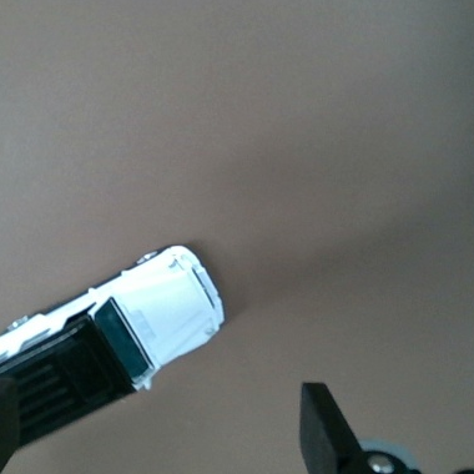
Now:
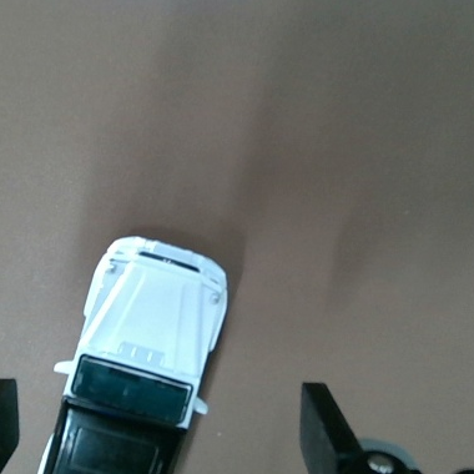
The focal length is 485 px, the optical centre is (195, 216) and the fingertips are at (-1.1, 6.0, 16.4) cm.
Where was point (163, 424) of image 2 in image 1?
[125, 376]
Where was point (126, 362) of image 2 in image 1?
[131, 323]
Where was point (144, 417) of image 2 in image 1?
[118, 363]
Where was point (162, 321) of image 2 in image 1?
[171, 319]
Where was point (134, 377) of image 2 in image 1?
[128, 335]
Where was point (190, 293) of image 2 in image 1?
[200, 317]
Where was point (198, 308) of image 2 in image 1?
[196, 329]
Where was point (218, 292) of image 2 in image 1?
[213, 328]
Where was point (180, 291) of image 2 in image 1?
[196, 311]
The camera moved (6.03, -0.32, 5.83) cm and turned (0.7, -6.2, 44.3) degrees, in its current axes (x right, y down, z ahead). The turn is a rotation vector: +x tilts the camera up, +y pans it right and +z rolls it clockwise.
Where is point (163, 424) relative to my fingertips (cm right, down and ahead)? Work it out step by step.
Same point in image 1: (125, 376)
Lens distortion: small
Without the rotation = (125, 376) rotated by (-0.7, 6.2, -44.3) degrees = (307, 367)
Disparity in x = 307 − 163 = 144 px
Pixels from centre = 307 − 195 = 112 px
Depth = (focal length × move right − pixels from centre × move ahead) / disparity = (485 × 6.03 − 112 × 5.83) / 144 = (2924.55 − 652.96) / 144 = 2271.59 / 144 = 15.8 cm
Right of the camera = (x − centre x) × depth / focal length = (163 − 195) × 15.8 / 485 = -1.0 cm
Down from the camera = (y − centre y) × depth / focal length = (424 − 216) × 15.8 / 485 = 6.8 cm
Offset = (right, down, depth) − fingertips = (-1.0, 6.8, 15.8) − (-1.1, 6.0, 16.4) = (0.1, 0.8, -0.6) cm
Would the fingertips close on that exact spot? yes
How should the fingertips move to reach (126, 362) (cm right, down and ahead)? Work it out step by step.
Same point in image 1: (131, 323)
Lens distortion: small
Without the rotation = (131, 323) rotated by (-0.7, 6.2, -44.3) degrees = (274, 324)
Disparity in x = 274 − 126 = 148 px
Pixels from centre = 274 − 195 = 79 px
Depth = (focal length × move right − pixels from centre × move ahead) / disparity = (485 × 6.03 − 79 × 5.83) / 148 = (2924.55 − 460.57) / 148 = 2463.98 / 148 = 16.6 cm
Right of the camera = (x − centre x) × depth / focal length = (126 − 195) × 16.6 / 485 = -2.4 cm
Down from the camera = (y − centre y) × depth / focal length = (362 − 216) × 16.6 / 485 = 5.0 cm
Offset = (right, down, depth) − fingertips = (-2.4, 5.0, 16.6) − (-1.1, 6.0, 16.4) = (-1.3, -1.0, 0.2) cm
Would the fingertips close on that exact spot? yes
